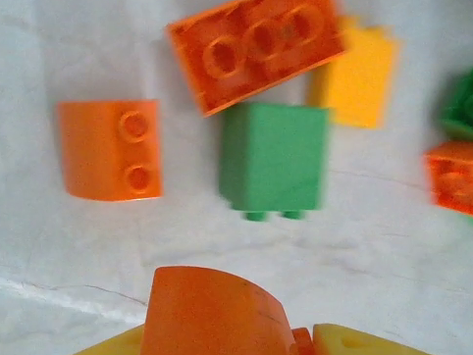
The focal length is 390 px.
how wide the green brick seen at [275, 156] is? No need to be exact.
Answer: 4 cm
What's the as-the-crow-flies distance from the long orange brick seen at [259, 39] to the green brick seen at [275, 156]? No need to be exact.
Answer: 4 cm
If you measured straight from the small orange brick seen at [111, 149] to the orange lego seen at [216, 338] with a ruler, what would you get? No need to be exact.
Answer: 7 cm
